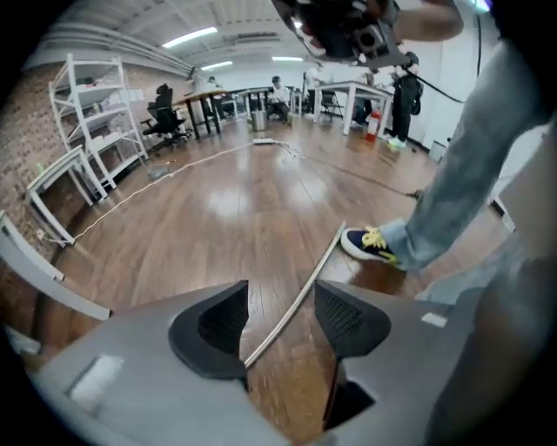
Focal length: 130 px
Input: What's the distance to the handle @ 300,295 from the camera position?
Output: About 33.0 cm from the camera.
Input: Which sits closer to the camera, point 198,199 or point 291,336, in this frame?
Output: Looks like point 291,336.
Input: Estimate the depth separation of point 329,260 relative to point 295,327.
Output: Close to 12.2 cm.
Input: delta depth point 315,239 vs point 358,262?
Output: The gap is 7.6 cm.
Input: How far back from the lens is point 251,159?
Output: Looks like 96.6 cm.
